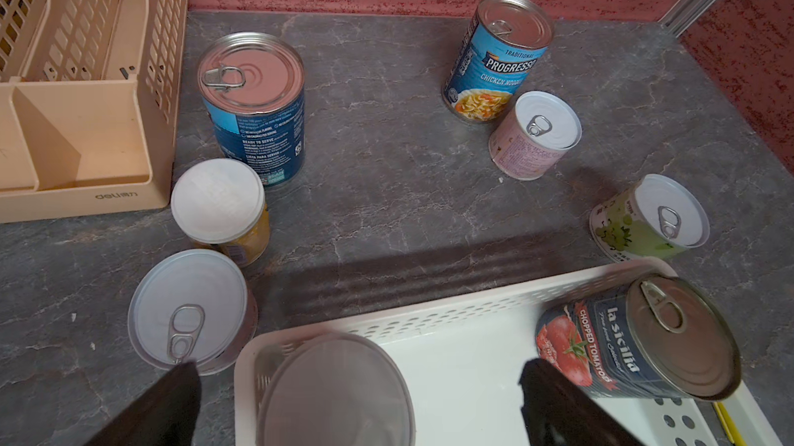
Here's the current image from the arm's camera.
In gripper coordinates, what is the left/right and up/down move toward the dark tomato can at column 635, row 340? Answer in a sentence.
The sideways and vertical offset from the gripper's axis to the dark tomato can at column 635, row 340 is 17.6 centimetres right and 9.0 centimetres down.

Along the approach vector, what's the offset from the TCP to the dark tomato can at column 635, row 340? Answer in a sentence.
Along where the gripper points, the separation between its tips and the dark tomato can at column 635, row 340 is 8.6 centimetres.

